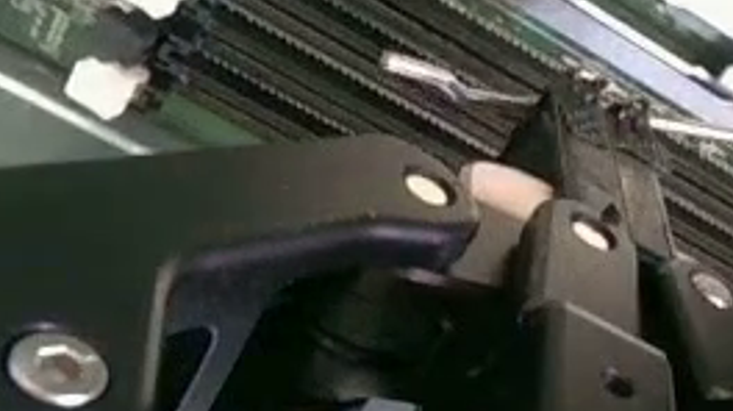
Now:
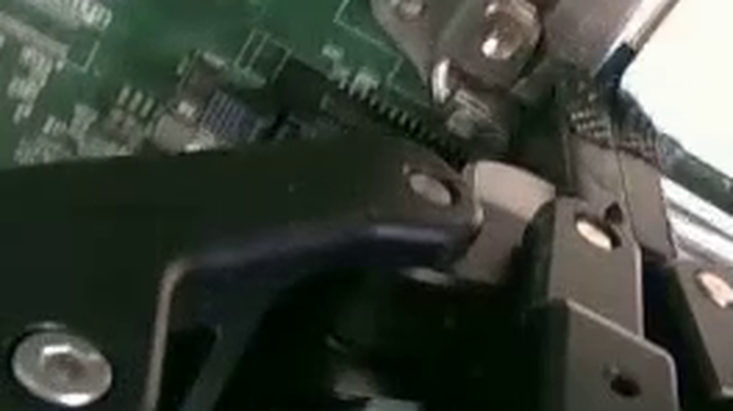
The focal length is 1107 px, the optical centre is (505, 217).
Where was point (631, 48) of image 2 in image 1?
out of view
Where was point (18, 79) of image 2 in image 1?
out of view
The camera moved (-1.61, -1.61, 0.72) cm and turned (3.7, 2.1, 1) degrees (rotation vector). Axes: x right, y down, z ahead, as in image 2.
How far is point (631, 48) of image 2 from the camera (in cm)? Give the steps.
In image 1: out of view, so can't triangulate
Depth ≈ 14.5 cm
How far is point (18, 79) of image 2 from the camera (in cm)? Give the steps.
In image 1: out of view, so can't triangulate
Depth ≈ 15.8 cm
